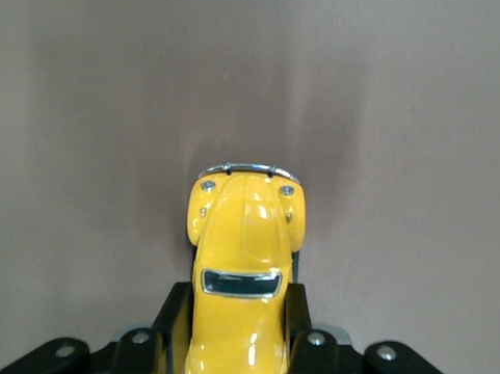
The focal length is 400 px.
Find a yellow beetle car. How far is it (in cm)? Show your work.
Pixel: (245, 220)
Endpoints: (193, 285), (287, 286)
Size in the image = sqrt((287 - 193)^2 + (286 - 285)^2) = 94 px
Actual size ≈ 3.4 cm
Depth = focal length * actual size / size in the image = 400 * 3.4 / 94 = 14.5 cm
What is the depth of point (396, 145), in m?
0.171
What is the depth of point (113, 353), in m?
0.118
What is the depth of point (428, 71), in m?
0.167
